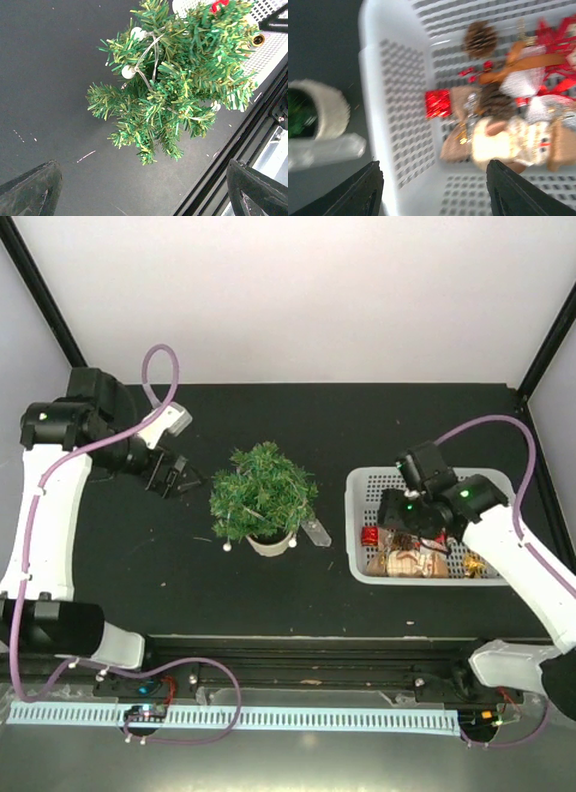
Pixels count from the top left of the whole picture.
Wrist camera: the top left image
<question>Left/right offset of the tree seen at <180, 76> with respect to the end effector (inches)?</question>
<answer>1.4 in right</answer>
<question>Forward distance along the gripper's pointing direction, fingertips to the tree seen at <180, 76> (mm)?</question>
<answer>approximately 109 mm</answer>
